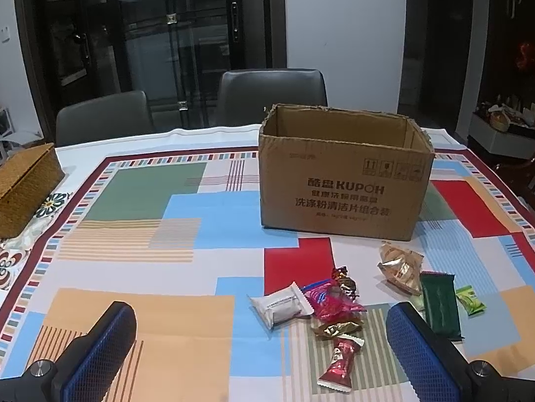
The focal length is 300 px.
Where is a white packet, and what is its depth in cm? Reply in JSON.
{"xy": [285, 304], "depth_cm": 32.9}
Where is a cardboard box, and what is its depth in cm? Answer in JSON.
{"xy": [334, 170], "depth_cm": 38.2}
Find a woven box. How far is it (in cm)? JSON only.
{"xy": [5, 204], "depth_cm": 44.6}
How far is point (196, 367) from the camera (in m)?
0.296
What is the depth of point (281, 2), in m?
1.154
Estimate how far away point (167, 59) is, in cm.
144.8
